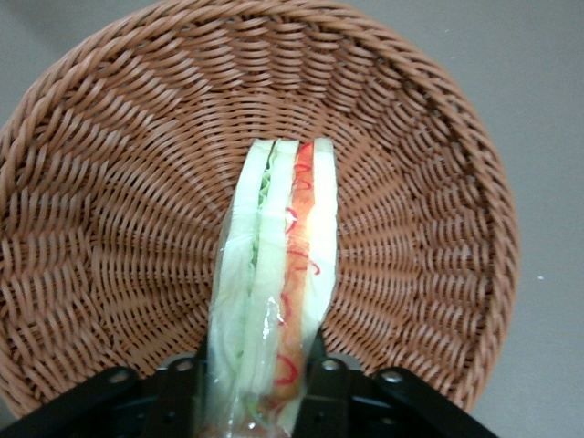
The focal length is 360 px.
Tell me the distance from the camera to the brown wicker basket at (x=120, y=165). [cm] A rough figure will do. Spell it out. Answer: Twenty-two centimetres
